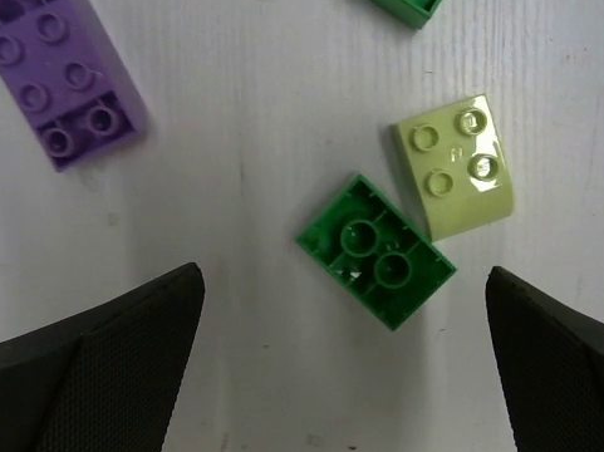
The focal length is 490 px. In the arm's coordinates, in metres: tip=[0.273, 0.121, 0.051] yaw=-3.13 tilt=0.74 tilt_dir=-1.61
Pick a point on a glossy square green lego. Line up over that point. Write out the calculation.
Glossy square green lego: pixel (450, 143)
Going straight down, the gripper lands at: (340, 263)
Error right in the image ≈ 0.036 m
Error up in the image ≈ 0.042 m
Image right, in the arm's axes = (cos(yaw), sin(yaw)) = (cos(-3.13), sin(-3.13)) = (-1.000, -0.012)
Image up, in the arm's axes = (-sin(yaw), cos(yaw)) = (0.012, -1.000)
Move = error right × image right + error up × image up = 0.036 × (-1.000, -0.012) + 0.042 × (0.012, -1.000) = (-0.035, -0.042) m
Goal = tip + move = (0.273, 0.121) + (-0.035, -0.042) = (0.238, 0.079) m
Length of the move = √((-0.035)² + (-0.042)²) = 0.055 m
Lined up to begin with (within 0.02 m)? 0.055 ≥ 0.02, so no
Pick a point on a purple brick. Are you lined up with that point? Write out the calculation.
Purple brick: pixel (37, 24)
Going straight down, the gripper lands at: (340, 263)
Error right in the image ≈ -0.094 m
Error up in the image ≈ 0.076 m
Image right, in the arm's axes = (cos(yaw), sin(yaw)) = (cos(-3.13), sin(-3.13)) = (-1.000, -0.012)
Image up, in the arm's axes = (-sin(yaw), cos(yaw)) = (0.012, -1.000)
Move = error right × image right + error up × image up = -0.094 × (-1.000, -0.012) + 0.076 × (0.012, -1.000) = (0.095, -0.075) m
Goal = tip + move = (0.273, 0.121) + (0.095, -0.075) = (0.368, 0.046) m
Length of the move = √(0.095² + (-0.075)²) = 0.121 m
Lined up (within 0.02 m)? 0.121 ≥ 0.02, so no
